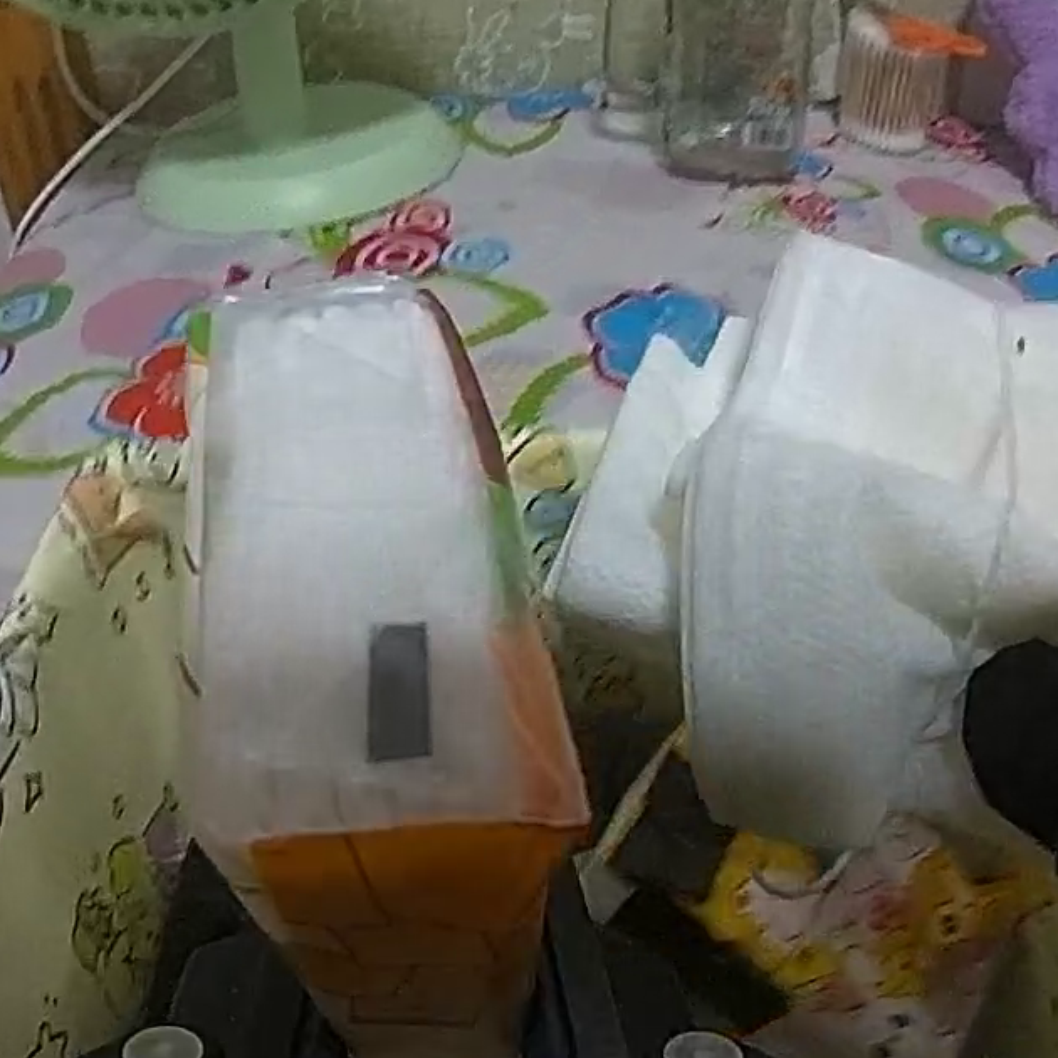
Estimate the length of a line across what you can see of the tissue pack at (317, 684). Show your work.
True size ≈ 2.3 cm
Edges: (188, 705), (546, 649)
Apparent size = √((546 - 188)² + (705 - 649)²) = 362 px
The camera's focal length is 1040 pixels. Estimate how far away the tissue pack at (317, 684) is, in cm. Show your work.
Distance = focal length · true size / apparent size = 1040 · 2.3 / 362 = 6.6 cm
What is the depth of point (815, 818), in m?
0.099
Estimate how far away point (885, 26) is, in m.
0.458
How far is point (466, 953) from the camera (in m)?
0.071
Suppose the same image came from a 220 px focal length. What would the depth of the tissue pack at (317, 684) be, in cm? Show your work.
Distance = focal length · true size / apparent size = 220 · 2.3 / 362 = 1.4 cm
